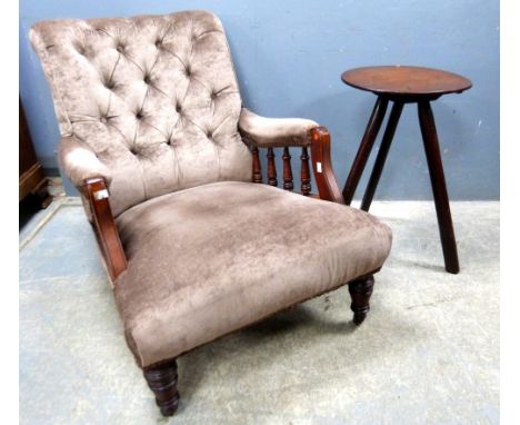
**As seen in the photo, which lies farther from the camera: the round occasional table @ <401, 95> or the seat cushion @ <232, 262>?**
The round occasional table

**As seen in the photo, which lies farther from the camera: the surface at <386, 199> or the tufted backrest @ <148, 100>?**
The surface at <386, 199>

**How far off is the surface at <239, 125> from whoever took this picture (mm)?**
1728 mm

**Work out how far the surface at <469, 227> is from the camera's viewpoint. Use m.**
2.008 m

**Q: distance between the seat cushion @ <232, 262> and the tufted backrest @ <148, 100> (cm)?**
60.6 cm

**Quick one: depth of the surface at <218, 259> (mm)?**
1277 mm

